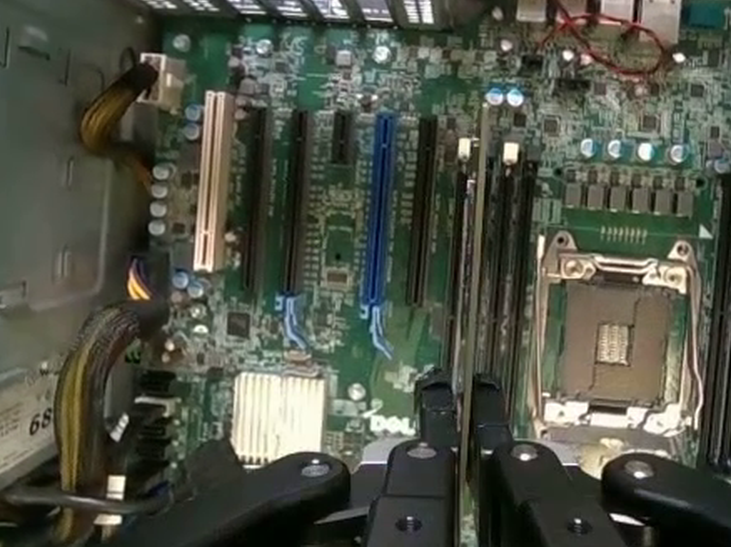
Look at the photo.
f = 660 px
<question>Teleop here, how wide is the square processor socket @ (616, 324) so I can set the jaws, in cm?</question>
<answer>roughly 4.9 cm</answer>
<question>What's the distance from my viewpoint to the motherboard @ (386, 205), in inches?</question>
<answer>roughly 12.4 in</answer>
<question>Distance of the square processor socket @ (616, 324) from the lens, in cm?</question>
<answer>roughly 31.2 cm</answer>
